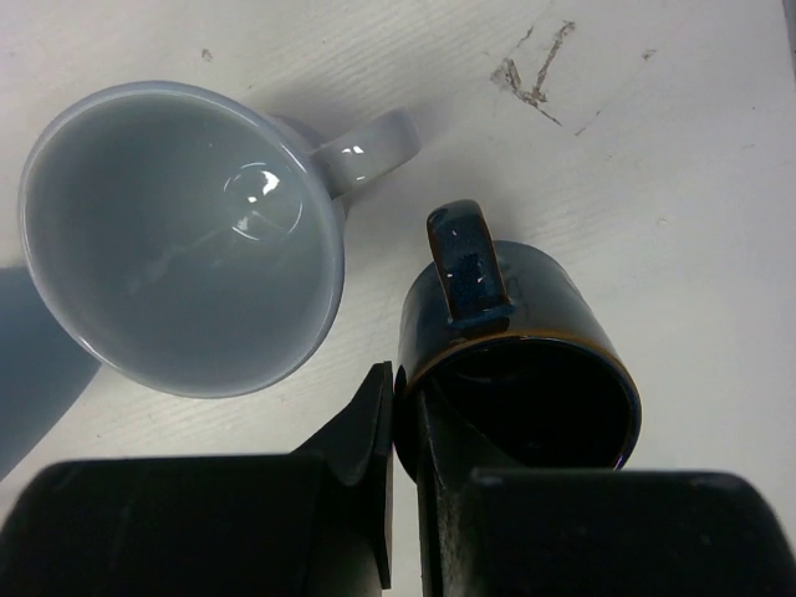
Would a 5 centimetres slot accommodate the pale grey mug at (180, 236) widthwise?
No
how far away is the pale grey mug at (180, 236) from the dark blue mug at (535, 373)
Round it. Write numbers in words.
Thirteen centimetres
